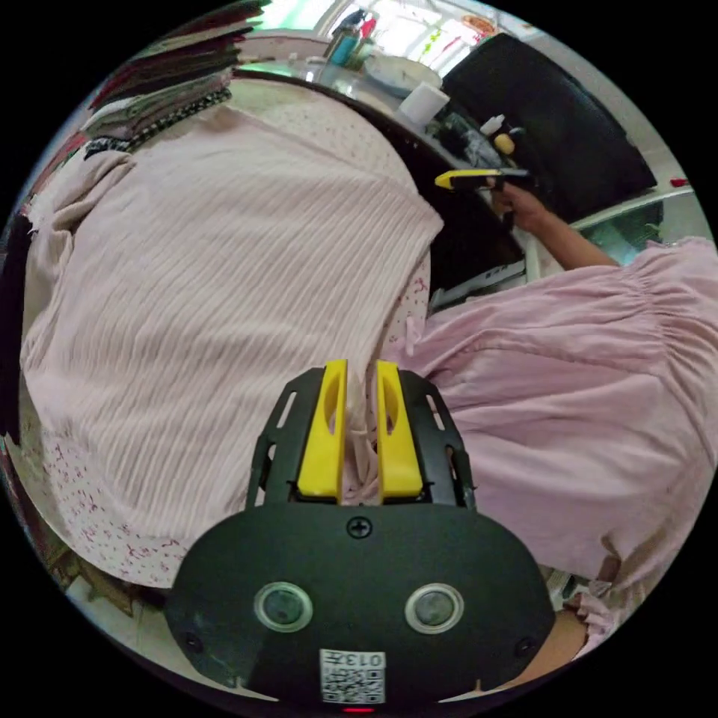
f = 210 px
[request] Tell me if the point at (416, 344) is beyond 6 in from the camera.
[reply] Yes.
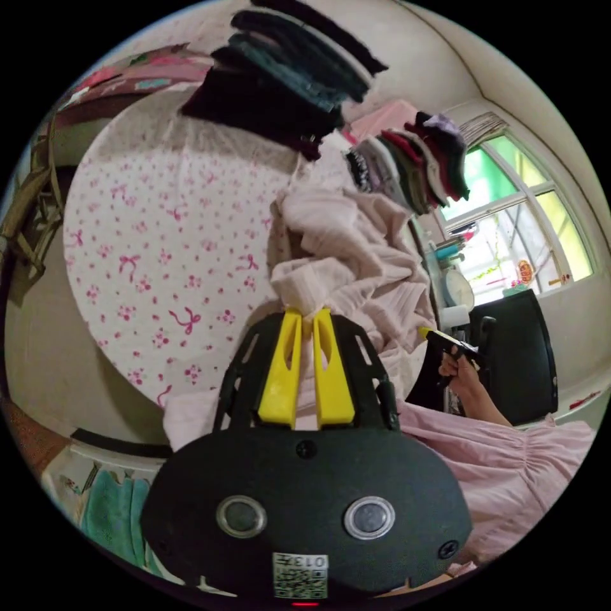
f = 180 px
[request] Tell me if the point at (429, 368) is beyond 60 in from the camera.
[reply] No.
